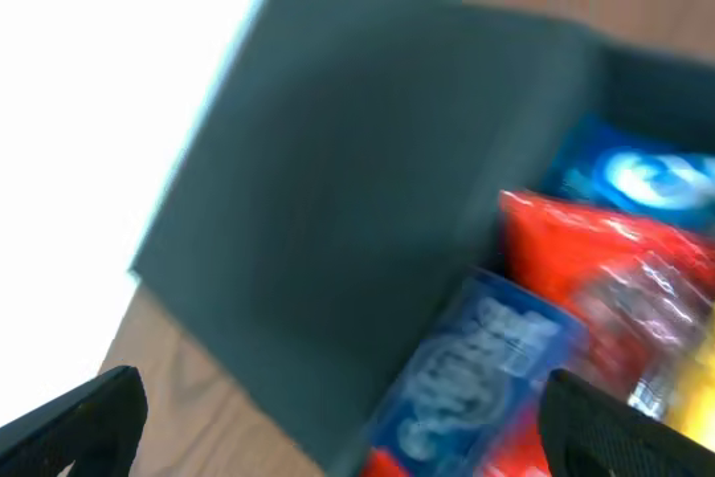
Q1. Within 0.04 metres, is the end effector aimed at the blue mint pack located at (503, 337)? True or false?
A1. false

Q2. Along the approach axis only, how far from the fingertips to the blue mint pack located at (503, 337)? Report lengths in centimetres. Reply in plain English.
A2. Projected onto the approach axis, the distance from the fingertips to the blue mint pack located at (503, 337) comes to 5.3 centimetres.

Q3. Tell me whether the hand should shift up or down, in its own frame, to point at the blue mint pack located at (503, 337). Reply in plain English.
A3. In the end effector's frame, the vertical direction toward the blue mint pack located at (503, 337) is down.

